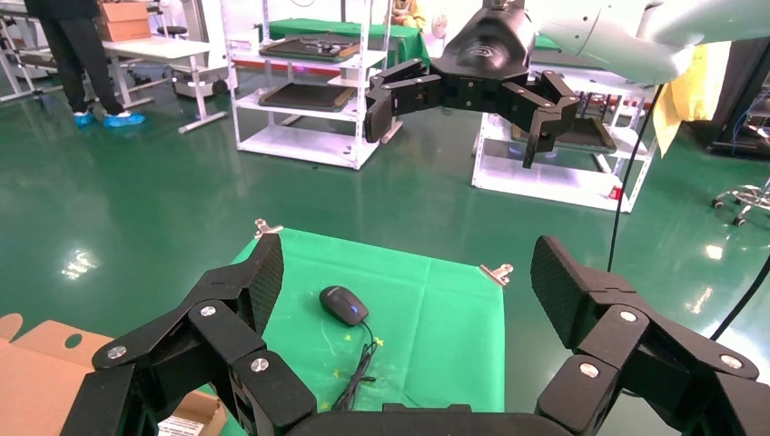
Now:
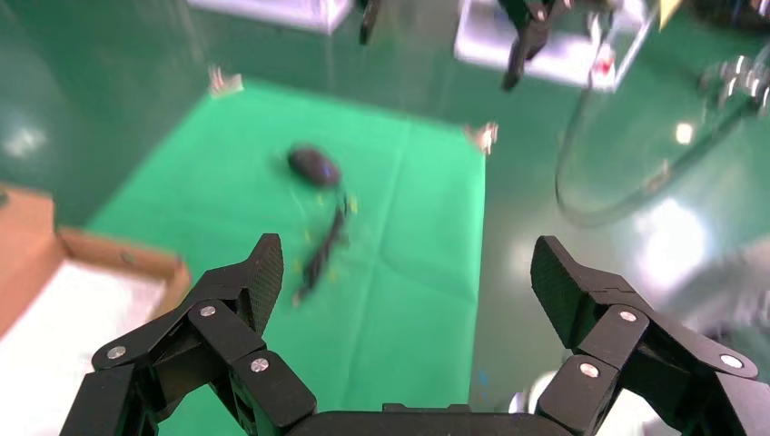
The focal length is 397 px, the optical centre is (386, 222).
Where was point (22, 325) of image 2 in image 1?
out of view
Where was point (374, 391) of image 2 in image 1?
out of view
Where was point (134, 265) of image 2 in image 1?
[177, 402]
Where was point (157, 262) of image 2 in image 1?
[198, 399]
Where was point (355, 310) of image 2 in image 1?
out of view
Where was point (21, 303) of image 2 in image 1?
out of view
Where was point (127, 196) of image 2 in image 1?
hidden
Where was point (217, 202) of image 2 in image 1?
hidden
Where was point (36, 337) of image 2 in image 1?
out of view
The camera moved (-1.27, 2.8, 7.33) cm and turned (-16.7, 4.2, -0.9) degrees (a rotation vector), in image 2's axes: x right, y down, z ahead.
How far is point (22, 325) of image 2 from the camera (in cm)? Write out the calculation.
Match in image 1: out of view, so can't triangulate
Depth by eye: about 47.3 cm
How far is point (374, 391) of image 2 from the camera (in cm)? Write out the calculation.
Match in image 1: out of view, so can't triangulate
Depth by eye: about 47.1 cm
